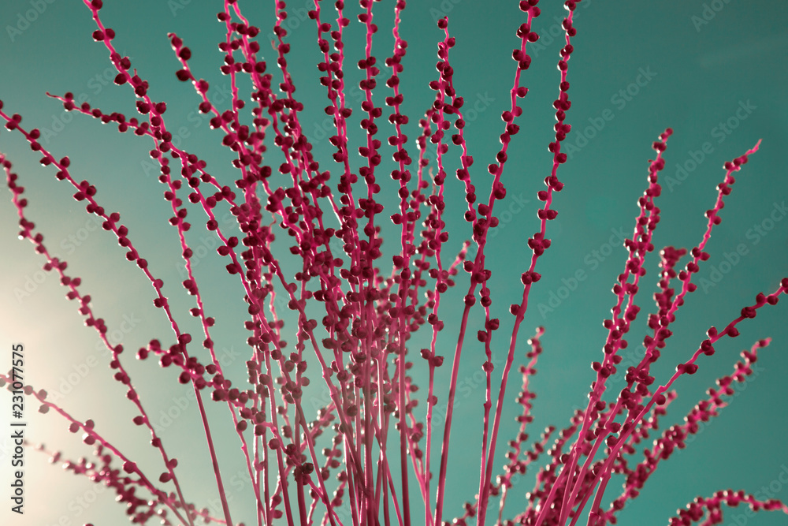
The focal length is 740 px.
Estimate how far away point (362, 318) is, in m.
0.343
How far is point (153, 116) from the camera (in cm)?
33.5
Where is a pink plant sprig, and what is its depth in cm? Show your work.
Location: (675, 304)
Opposite edges: (597, 494), (758, 143)
Size in the image = √((758 − 597)² + (494 − 143)²) = 386 px
Physical size ≈ 18.0 cm
Distance = focal length × physical size ÷ size in the image = 740 × 18.0 ÷ 386 = 34.5 cm
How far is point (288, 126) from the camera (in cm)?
35.2
